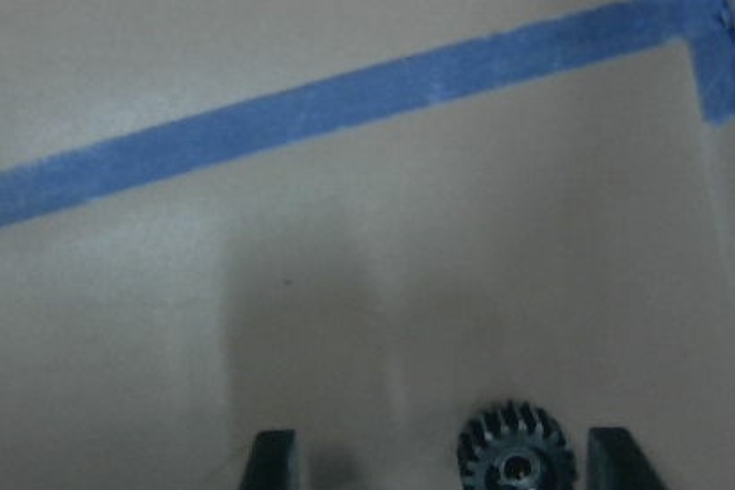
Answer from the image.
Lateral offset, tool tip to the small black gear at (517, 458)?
0.6 inches to the right.
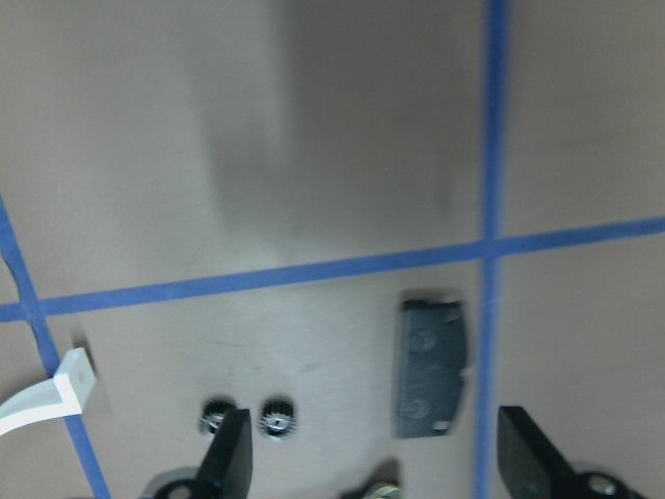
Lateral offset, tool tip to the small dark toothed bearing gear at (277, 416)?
1.8 inches to the left.
